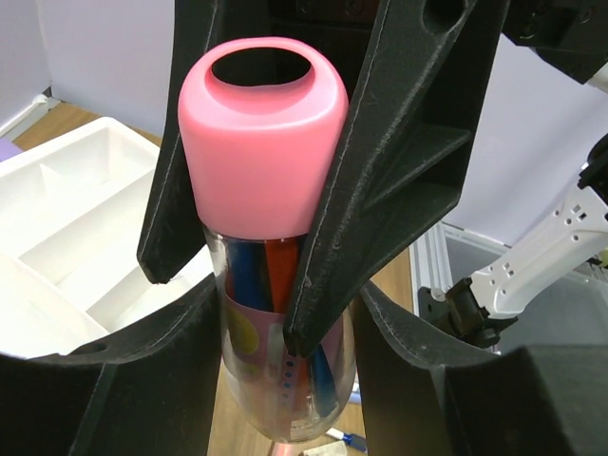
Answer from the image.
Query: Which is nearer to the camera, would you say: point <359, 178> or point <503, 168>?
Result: Point <359, 178>
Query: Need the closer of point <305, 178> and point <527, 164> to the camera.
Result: Point <305, 178>
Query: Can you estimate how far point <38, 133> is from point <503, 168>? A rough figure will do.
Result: Around 83 cm
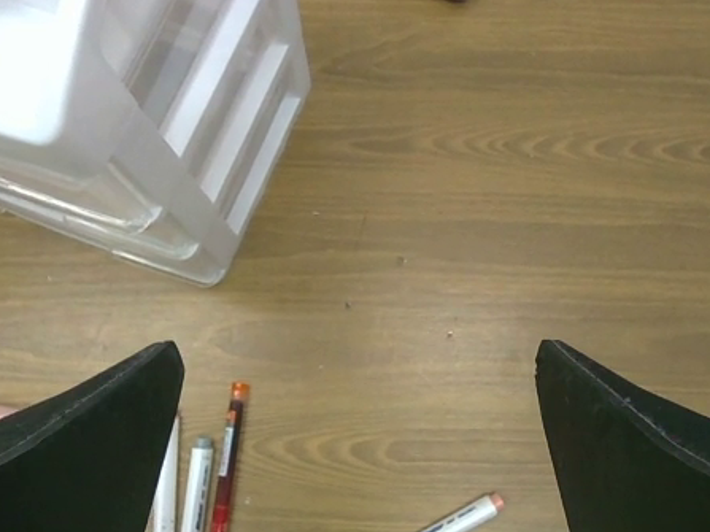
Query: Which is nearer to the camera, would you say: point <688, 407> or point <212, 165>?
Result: Point <212, 165>
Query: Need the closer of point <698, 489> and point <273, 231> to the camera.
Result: Point <698, 489>
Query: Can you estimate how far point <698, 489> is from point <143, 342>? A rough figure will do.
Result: Around 39 cm
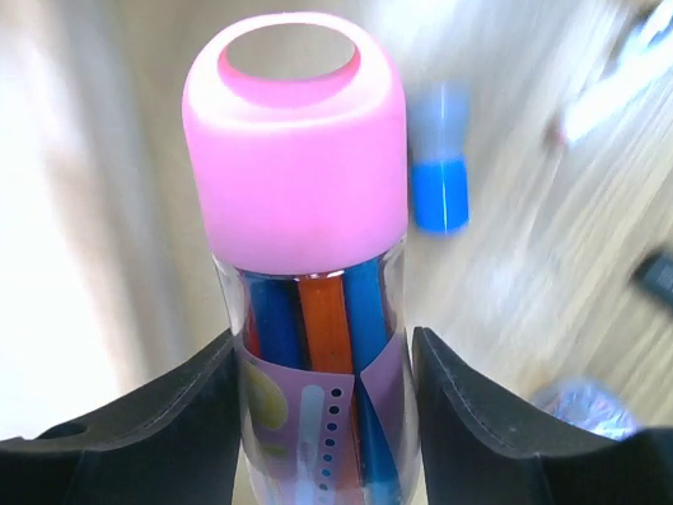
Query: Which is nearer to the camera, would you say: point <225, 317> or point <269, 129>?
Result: Point <269, 129>
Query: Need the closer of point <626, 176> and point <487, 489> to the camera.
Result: Point <487, 489>
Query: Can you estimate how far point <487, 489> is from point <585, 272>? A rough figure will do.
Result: Around 23 cm
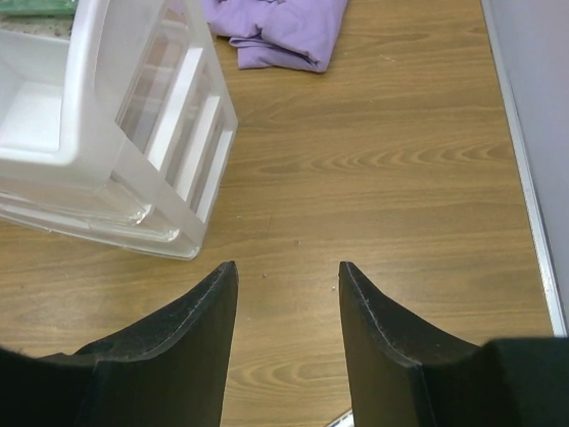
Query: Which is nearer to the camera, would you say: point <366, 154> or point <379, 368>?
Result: Point <379, 368>
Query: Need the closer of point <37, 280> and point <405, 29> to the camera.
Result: Point <37, 280>
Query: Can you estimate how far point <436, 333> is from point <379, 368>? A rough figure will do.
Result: Around 2 cm
